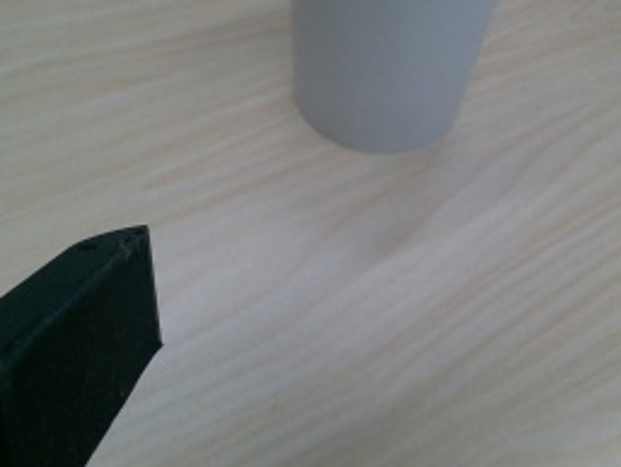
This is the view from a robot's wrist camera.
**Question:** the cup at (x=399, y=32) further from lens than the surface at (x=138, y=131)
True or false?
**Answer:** False

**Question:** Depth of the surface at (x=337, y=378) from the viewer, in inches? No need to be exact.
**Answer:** 7 in

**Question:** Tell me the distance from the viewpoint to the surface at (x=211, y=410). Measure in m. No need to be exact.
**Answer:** 0.18 m

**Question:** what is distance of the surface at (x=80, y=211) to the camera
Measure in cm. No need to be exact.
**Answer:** 22 cm

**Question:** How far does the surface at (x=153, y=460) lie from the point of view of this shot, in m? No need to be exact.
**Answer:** 0.17 m

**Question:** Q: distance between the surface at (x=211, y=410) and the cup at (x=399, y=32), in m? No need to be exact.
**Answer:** 0.15 m

